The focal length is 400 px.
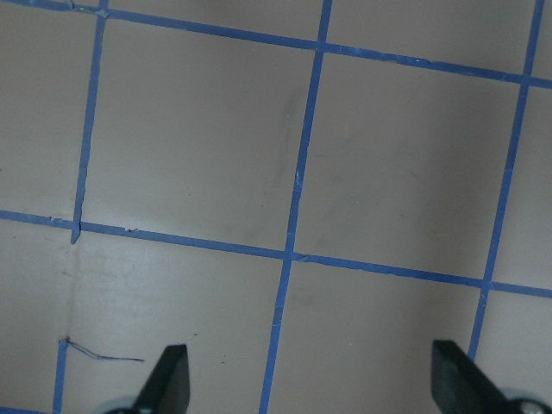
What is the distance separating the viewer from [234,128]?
0.450m

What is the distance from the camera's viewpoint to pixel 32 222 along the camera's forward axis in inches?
17.97

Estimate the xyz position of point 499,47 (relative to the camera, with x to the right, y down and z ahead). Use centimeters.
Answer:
(24.5, -17.6, 44.5)

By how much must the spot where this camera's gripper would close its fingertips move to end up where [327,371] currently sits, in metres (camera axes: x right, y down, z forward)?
(0.045, 0.141, 0.321)

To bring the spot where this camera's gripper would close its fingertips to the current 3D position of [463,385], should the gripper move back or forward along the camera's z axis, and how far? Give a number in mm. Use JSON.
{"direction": "back", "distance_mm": 40}

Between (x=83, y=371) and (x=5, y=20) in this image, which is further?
(x=83, y=371)

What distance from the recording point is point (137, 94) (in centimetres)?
44.4

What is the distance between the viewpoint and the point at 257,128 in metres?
0.450

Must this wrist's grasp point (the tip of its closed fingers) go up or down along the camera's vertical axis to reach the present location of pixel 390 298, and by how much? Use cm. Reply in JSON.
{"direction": "down", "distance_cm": 5.2}

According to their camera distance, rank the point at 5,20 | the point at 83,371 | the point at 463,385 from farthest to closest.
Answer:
the point at 83,371, the point at 5,20, the point at 463,385

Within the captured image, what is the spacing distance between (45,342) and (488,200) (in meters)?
0.548

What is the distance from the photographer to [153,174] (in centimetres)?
45.3

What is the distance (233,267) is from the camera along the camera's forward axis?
46.6 centimetres

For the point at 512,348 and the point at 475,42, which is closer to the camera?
the point at 475,42

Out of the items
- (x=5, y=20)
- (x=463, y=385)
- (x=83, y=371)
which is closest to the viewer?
(x=463, y=385)

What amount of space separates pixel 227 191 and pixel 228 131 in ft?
0.224

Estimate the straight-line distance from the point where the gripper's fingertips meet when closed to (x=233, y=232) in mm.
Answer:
310

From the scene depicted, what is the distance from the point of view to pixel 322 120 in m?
0.450

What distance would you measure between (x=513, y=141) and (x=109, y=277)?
0.493m

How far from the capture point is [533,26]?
443 mm

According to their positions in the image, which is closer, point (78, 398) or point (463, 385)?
point (463, 385)

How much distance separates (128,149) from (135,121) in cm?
3.3

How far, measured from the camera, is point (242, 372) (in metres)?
0.479

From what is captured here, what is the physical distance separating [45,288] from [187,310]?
168mm

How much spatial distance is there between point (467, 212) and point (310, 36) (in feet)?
0.884

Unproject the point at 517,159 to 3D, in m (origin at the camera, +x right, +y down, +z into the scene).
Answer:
(0.273, -0.051, 0.458)

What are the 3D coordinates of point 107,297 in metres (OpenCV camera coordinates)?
(-0.204, 0.110, 0.467)
